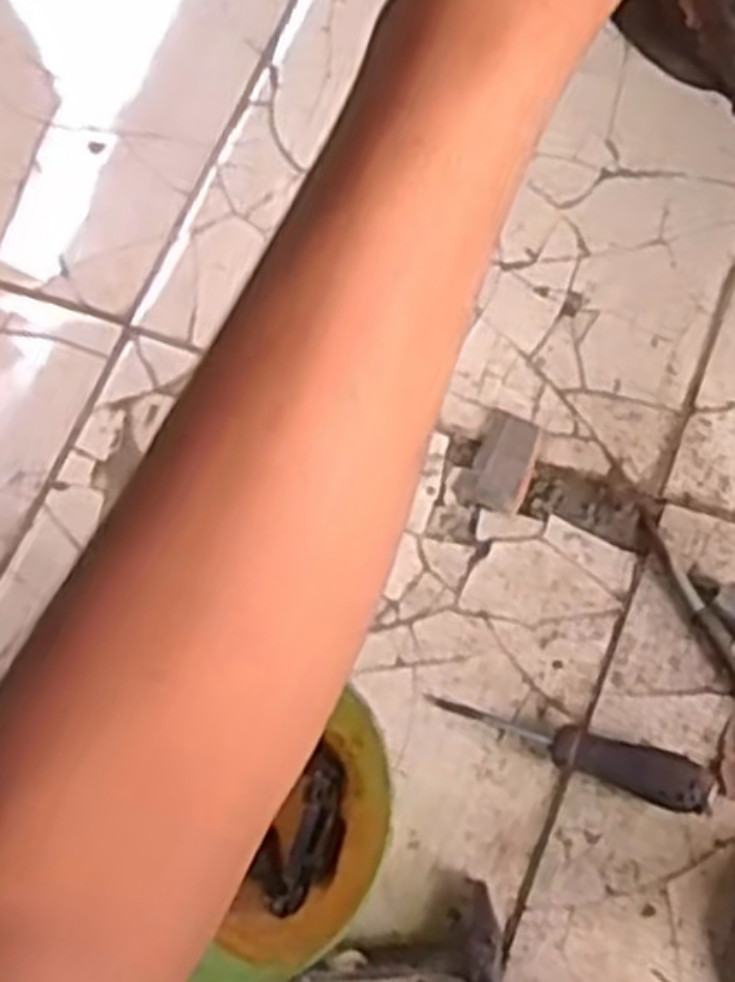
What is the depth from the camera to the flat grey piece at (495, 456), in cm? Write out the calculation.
Opposite edges: (523, 418), (484, 509)
Real size across the line of sight ≈ 6.6 cm
Size in pixels = √((523 − 484)² + (509 − 418)²) = 99 px
Focal length ≈ 1200 px
Depth = focal length × real size ÷ size in pixels = 1200 × 6.6 ÷ 99 = 80.0 cm
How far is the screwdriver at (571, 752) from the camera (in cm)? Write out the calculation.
Opposite edges: (427, 699), (713, 795)
Real size across the line of sight ≈ 17.6 cm
Size in pixels = √((713 − 427)² + (795 − 699)²) = 302 px
Depth = focal length × real size ÷ size in pixels = 1200 × 17.6 ÷ 302 = 69.9 cm
